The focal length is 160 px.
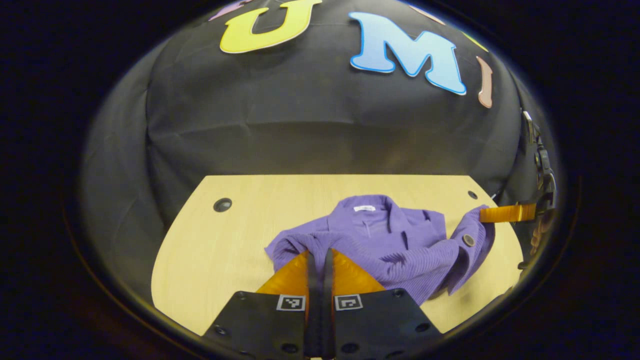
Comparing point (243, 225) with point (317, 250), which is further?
point (243, 225)

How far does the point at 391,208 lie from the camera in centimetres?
34.5

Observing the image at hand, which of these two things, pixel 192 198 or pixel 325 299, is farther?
pixel 192 198

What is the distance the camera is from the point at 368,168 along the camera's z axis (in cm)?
50.3

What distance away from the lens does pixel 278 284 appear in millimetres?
84

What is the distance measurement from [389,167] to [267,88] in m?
0.46

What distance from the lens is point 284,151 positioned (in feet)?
1.48

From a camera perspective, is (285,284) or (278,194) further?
(278,194)

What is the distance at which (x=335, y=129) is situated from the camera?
407 millimetres

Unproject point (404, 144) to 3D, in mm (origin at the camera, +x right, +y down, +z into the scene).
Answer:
(269, -145, 441)

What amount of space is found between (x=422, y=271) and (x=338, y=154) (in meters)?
0.40

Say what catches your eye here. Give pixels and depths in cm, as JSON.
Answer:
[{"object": "wooden table", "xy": [214, 250], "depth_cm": 26.1}, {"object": "purple knit garment", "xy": [385, 240], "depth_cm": 28.5}]

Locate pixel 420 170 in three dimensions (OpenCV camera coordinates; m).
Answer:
(0.386, -0.062, 0.518)

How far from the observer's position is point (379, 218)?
0.34 metres

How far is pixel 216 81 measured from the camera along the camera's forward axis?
289 millimetres

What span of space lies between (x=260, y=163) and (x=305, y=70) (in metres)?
0.34

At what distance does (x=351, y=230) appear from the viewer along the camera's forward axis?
0.31 m

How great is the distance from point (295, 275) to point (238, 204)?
1.145 ft
